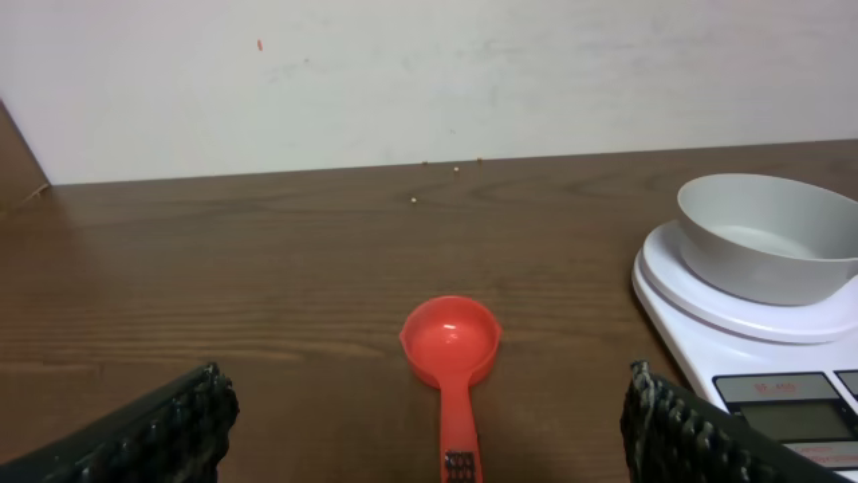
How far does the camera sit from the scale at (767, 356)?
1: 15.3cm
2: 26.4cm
2
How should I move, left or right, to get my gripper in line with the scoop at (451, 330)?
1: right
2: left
1
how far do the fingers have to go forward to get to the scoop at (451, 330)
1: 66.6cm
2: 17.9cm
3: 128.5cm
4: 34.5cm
2
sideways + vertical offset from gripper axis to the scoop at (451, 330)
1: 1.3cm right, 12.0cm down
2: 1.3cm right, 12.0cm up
1
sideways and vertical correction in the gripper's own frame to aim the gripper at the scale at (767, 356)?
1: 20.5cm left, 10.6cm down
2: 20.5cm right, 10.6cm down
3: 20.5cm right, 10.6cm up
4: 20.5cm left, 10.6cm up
2
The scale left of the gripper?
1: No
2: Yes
1
